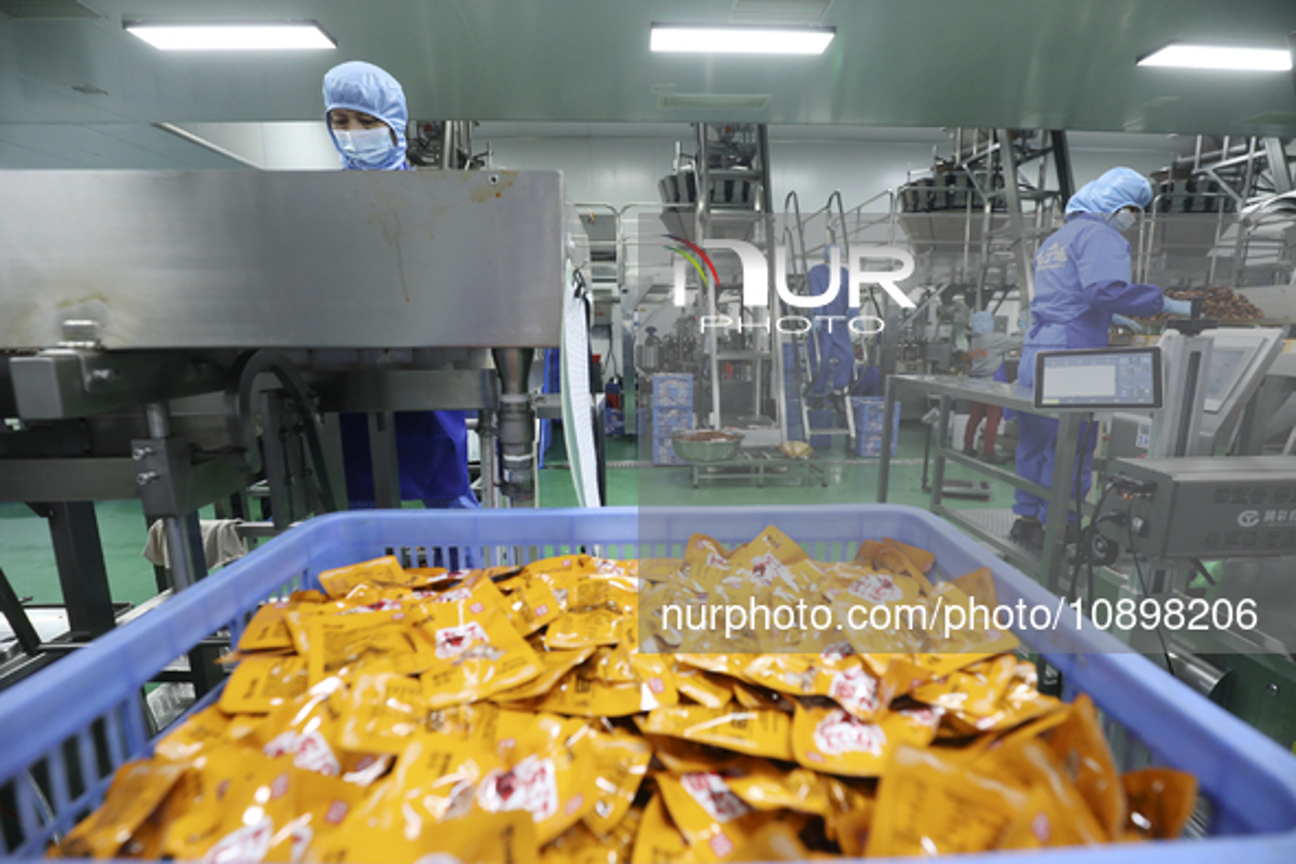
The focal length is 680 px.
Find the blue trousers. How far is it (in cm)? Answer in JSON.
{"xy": [1042, 461], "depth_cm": 310.1}
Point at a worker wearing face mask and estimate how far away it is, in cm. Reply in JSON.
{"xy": [422, 430], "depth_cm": 180.3}
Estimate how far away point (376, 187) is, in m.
0.92
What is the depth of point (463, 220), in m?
0.93
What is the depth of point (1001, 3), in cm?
316.6
